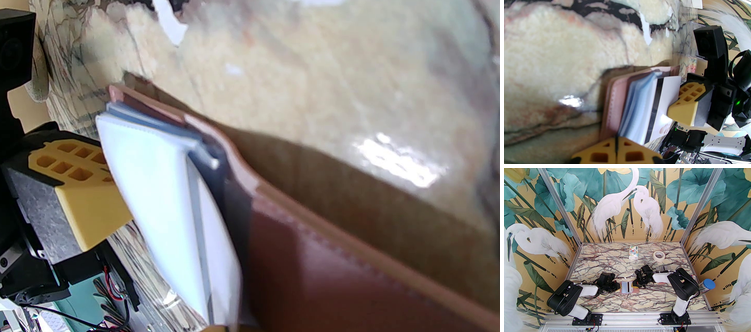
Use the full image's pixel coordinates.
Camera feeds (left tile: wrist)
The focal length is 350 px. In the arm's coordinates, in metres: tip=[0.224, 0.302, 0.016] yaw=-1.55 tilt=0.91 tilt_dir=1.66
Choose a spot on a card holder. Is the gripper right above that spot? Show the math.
Card holder: at (350, 277)
Going straight down, the gripper lands at: (245, 310)
Offset right in the picture ≈ 0.024 m
Offset up in the picture ≈ 0.036 m
Picture right, in the arm's axes = (cos(yaw), sin(yaw)) = (cos(-1.55), sin(-1.55)) = (0.021, -1.000)
Picture up, in the arm's axes = (-sin(yaw), cos(yaw)) = (1.000, 0.021)
Move = offset right * picture right + offset up * picture up = 0.024 * (0.021, -1.000) + 0.036 * (1.000, 0.021) = (0.037, -0.023) m
Target = tip + move = (0.224, 0.302) + (0.037, -0.023) = (0.261, 0.279) m
Length of the move = sqrt(0.037^2 + (-0.023)^2) = 0.044 m
Lined up (within 0.02 m)? 0.044 >= 0.02, so no
